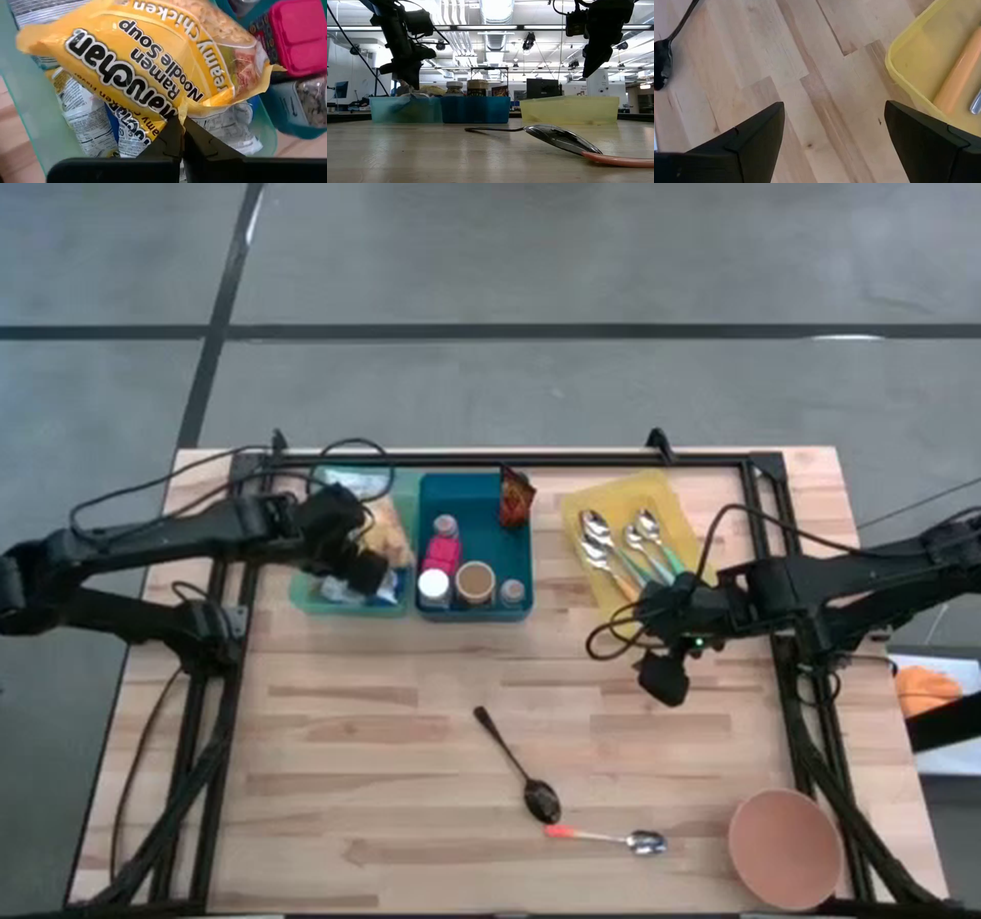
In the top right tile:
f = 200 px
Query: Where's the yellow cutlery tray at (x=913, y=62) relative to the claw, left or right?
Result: right
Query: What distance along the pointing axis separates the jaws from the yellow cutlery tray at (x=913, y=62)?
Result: ~10.8 centimetres
